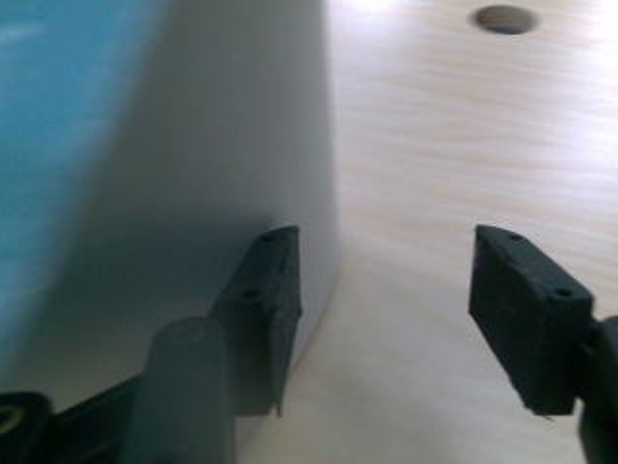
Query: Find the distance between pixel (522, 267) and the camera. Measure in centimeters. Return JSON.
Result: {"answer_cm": 7.7}
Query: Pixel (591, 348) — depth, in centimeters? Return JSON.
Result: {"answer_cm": 6.5}
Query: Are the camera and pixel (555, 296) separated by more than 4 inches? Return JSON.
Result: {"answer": false}
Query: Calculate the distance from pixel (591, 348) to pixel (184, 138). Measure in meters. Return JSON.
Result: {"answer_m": 0.080}
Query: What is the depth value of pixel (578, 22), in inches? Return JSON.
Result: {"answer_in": 11.7}
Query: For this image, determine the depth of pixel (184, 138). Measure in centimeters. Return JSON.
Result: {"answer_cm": 8.0}
